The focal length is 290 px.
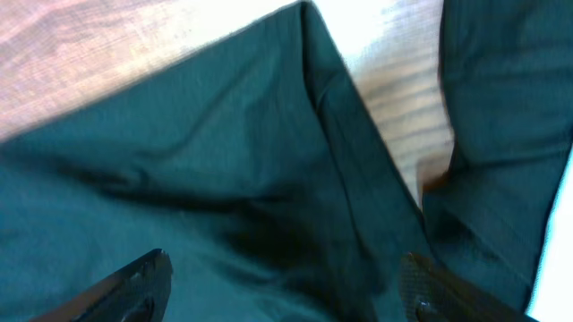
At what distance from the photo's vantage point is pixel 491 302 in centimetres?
6.0

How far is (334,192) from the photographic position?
0.613ft

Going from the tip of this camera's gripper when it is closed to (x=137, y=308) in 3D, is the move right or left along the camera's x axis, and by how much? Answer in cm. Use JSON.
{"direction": "left", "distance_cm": 3.8}

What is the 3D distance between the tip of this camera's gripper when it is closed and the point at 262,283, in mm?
127

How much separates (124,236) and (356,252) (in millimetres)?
180

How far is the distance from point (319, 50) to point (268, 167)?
78mm

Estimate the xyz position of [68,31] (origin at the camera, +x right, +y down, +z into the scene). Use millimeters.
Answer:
(-141, -84, 189)

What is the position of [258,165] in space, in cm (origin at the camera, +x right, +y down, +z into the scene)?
(-1.7, 0.4, 19.0)

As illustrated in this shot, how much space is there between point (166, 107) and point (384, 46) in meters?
0.138

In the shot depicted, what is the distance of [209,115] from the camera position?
0.186m

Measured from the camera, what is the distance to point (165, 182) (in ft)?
0.686

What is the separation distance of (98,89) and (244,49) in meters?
0.109

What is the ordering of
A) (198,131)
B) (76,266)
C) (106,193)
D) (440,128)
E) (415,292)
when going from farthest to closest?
1. (76,266)
2. (106,193)
3. (198,131)
4. (440,128)
5. (415,292)

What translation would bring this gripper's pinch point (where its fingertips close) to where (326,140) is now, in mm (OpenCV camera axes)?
(26, -46, 82)

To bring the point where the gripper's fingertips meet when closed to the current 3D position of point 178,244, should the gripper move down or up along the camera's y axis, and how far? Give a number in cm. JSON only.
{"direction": "down", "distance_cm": 2.9}

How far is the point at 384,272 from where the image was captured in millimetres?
193

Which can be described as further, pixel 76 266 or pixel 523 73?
pixel 76 266

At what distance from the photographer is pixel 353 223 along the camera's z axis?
19.1cm

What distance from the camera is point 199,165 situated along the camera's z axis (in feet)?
0.649

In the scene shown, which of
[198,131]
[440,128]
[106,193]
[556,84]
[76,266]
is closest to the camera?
[556,84]

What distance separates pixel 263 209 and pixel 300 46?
0.108 m

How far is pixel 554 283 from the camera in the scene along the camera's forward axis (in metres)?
0.154

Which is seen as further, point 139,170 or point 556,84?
point 139,170

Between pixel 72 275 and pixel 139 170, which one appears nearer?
pixel 139 170

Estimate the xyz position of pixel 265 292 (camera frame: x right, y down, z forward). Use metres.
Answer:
(-0.013, 0.096, 0.210)

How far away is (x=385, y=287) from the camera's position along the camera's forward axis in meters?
0.195

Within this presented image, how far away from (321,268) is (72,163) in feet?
0.664
